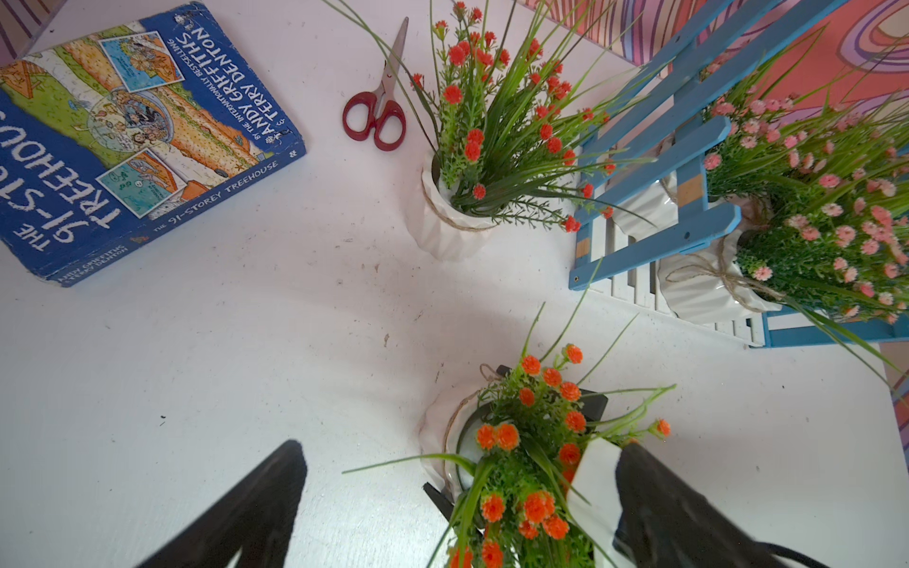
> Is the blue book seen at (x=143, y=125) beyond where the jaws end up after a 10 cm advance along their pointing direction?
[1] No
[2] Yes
2
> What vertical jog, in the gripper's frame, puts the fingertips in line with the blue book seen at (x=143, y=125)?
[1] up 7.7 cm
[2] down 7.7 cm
1
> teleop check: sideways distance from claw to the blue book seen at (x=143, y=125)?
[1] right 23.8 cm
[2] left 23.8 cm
2
